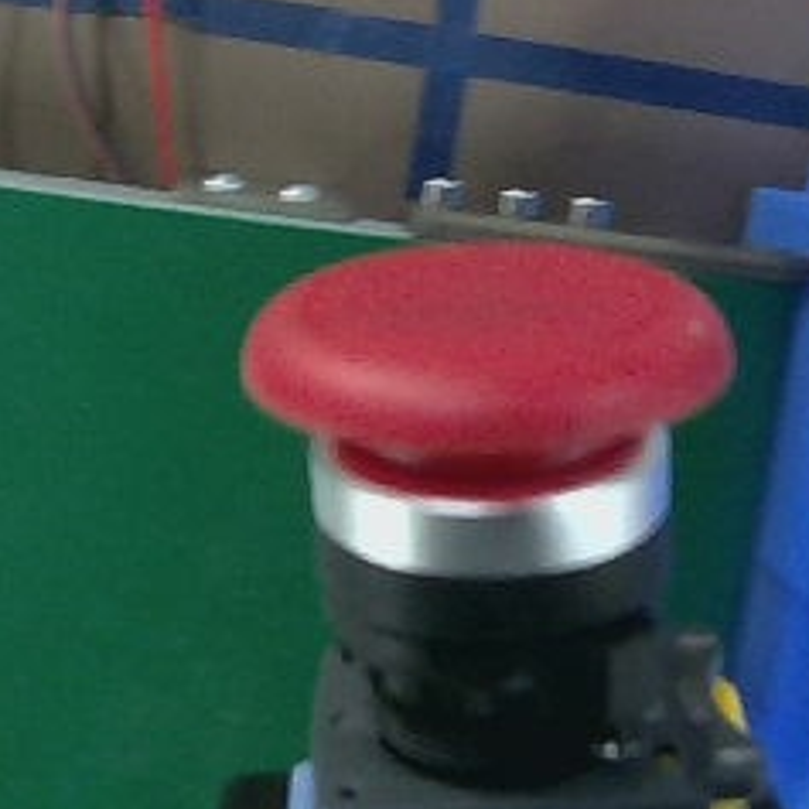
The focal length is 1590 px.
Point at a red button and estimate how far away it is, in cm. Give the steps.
Position in the image: (486, 370)
Edges: (244, 368), (732, 368)
Size in the image = 732 − 244 = 488 px
Physical size ≈ 4.3 cm
Depth = focal length × physical size / size in the image = 1590 × 4.3 / 488 = 14.0 cm
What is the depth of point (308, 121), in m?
0.357
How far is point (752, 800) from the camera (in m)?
0.147
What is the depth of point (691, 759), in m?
0.140
